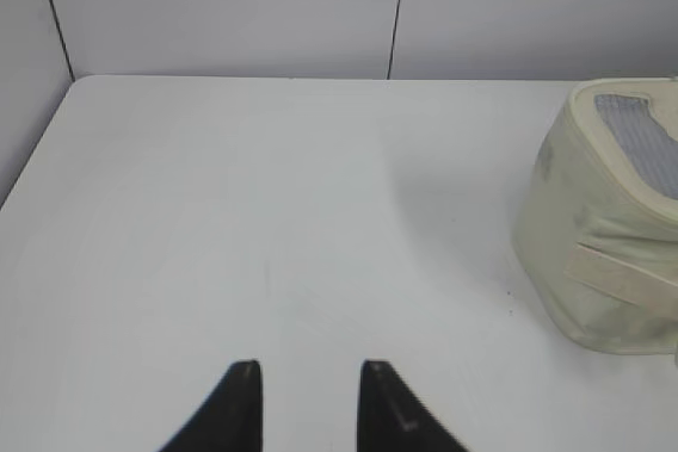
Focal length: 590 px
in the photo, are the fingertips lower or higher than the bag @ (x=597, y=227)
lower
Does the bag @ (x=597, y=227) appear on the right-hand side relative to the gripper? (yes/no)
yes
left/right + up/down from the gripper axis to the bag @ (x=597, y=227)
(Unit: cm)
19.2 to the right, 5.5 down
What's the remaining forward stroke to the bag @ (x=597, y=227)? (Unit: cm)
26.6
